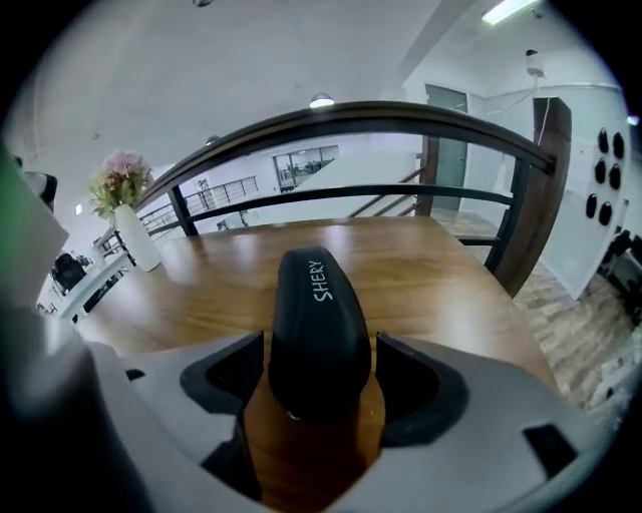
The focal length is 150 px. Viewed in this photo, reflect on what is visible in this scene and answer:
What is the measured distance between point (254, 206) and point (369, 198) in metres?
1.563

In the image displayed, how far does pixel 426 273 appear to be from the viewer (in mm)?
183

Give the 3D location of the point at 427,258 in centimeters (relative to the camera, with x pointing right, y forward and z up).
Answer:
(16.7, 20.7, 0.3)

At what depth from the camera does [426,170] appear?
132.4 cm

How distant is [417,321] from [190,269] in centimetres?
42.5

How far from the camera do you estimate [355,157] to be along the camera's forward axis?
149.0cm

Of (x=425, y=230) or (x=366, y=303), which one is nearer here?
(x=366, y=303)

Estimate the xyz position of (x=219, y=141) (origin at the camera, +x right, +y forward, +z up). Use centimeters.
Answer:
(-31.4, 34.4, 36.6)

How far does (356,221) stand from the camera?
345 mm

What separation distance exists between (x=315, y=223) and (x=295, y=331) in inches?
11.89

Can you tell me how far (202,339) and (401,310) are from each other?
0.228 m

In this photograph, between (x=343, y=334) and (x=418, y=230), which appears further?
(x=418, y=230)

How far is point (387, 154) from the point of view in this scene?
4.600 feet

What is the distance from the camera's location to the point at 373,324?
13.6 centimetres

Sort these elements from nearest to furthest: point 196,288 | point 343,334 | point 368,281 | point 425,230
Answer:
1. point 343,334
2. point 368,281
3. point 196,288
4. point 425,230

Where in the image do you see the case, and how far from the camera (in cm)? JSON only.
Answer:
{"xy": [316, 321], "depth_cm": 10.3}

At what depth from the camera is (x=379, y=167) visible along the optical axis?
1.492 metres

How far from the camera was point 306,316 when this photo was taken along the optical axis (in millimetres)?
105
